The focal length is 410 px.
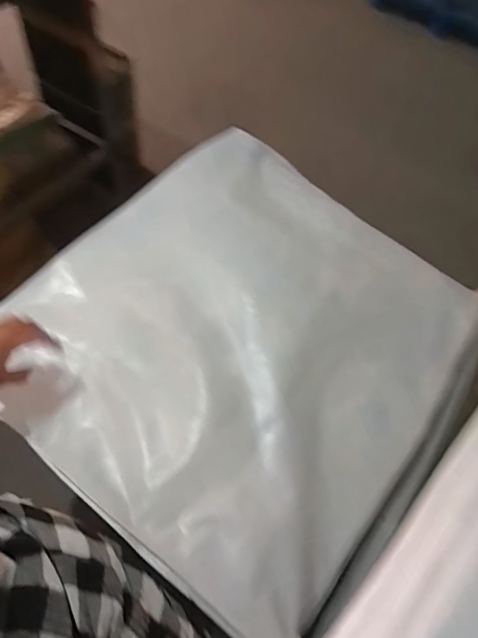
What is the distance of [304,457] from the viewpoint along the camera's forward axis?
581mm

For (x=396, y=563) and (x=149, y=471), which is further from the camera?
(x=149, y=471)

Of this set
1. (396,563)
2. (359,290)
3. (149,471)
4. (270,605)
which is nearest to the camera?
(396,563)

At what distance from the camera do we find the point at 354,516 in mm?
560

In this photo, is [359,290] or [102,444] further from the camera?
[359,290]

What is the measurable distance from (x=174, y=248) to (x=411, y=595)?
592 mm

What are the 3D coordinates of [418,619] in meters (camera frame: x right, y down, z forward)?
(0.147, 0.246, 0.307)

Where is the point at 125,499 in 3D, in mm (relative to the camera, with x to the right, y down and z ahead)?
(-151, 240, 504)

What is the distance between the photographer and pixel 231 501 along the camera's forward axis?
524mm

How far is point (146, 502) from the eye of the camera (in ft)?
1.657

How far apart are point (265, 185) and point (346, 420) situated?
50.5 centimetres

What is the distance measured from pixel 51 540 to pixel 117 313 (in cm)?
38.9

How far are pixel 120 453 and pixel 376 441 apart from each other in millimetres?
388

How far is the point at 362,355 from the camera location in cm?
66.1

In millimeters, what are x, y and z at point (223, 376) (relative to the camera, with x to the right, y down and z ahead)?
(-25, 95, 629)

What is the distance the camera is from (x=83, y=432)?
1.852 feet

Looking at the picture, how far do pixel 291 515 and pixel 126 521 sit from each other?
0.224 m

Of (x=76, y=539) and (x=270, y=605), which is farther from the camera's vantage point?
(x=270, y=605)

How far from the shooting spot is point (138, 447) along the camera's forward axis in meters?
0.560

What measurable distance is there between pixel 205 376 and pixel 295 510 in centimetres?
23.8

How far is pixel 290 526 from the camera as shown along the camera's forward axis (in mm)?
530

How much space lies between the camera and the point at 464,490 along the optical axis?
1.275ft

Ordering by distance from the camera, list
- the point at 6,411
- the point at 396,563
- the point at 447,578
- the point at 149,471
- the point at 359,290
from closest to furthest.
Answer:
the point at 447,578, the point at 396,563, the point at 149,471, the point at 6,411, the point at 359,290
